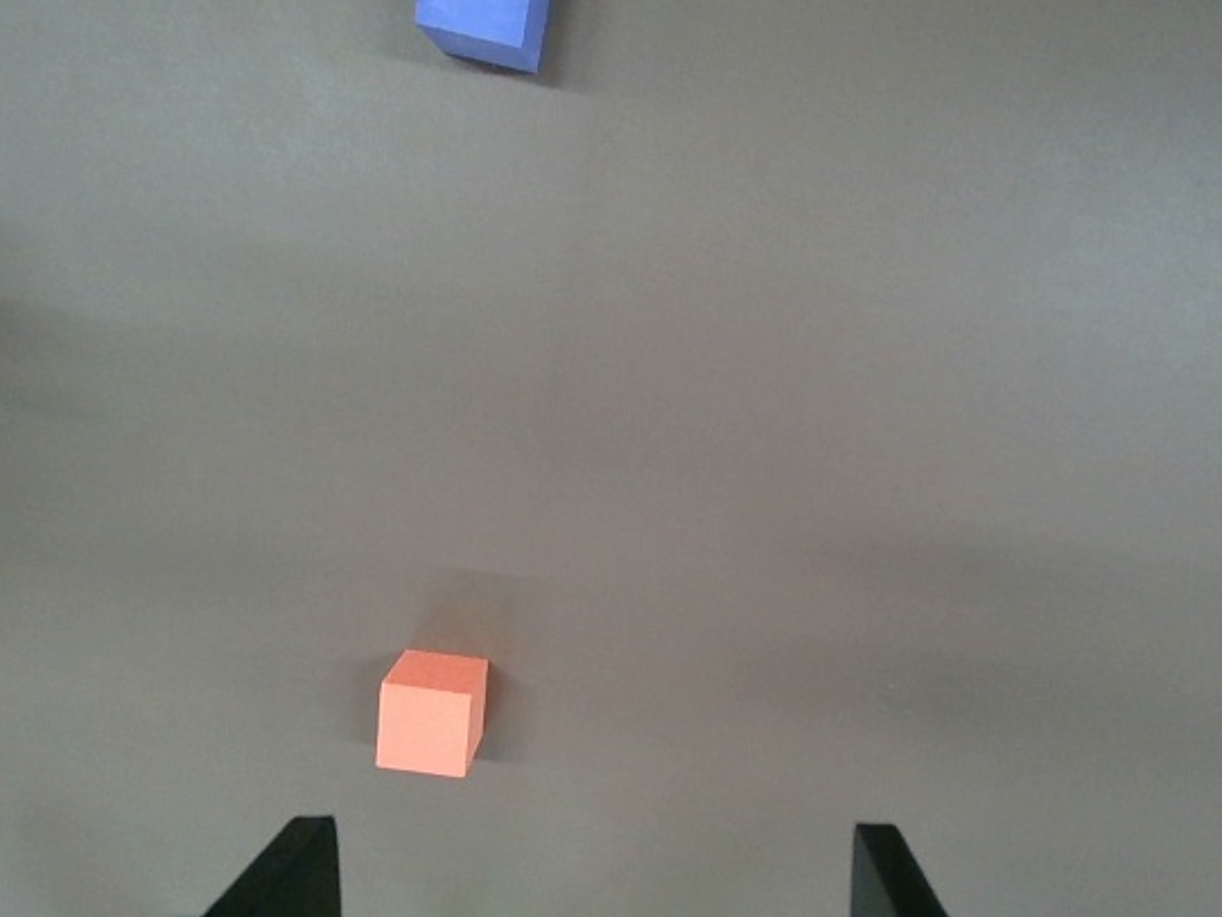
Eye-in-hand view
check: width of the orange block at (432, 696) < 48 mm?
No

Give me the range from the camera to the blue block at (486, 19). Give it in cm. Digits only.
47.4

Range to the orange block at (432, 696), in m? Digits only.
0.574

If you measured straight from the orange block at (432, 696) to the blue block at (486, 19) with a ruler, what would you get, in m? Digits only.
0.406

